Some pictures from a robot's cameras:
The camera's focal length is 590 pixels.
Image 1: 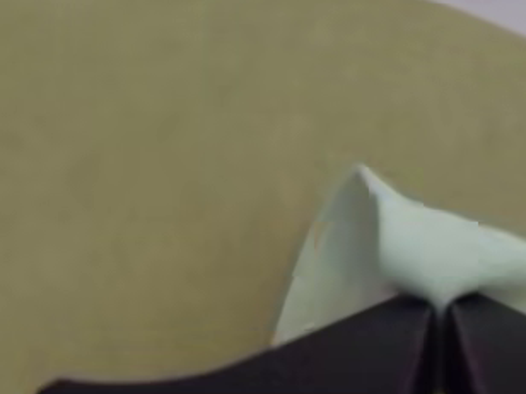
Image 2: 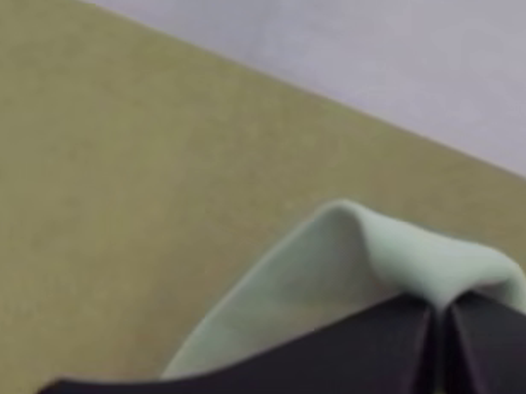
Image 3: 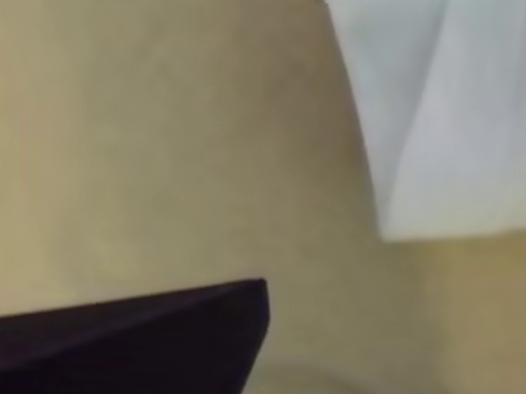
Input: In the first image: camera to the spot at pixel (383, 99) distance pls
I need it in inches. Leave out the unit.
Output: 9.3
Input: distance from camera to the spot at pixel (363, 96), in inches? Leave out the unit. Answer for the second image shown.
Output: 15.8
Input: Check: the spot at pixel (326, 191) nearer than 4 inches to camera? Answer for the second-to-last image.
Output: no
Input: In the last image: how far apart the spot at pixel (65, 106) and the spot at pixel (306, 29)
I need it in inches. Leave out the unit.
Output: 3.0
